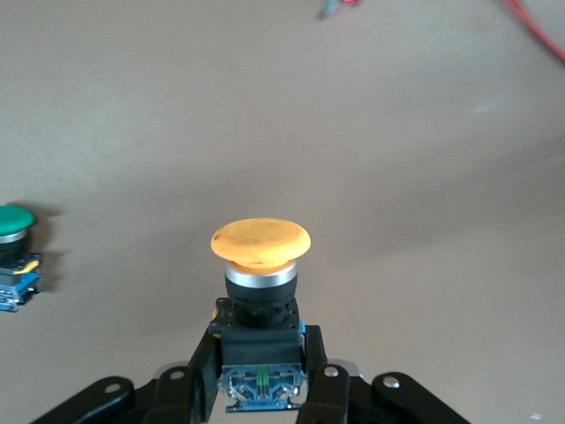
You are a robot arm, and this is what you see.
need width of the yellow-capped button at (259,245)
3.7 cm
How much distance separates the camera from the yellow-capped button at (259,245)?
12.6 cm
What is the distance between the camera and the green button at (16,218)?
25.5 cm
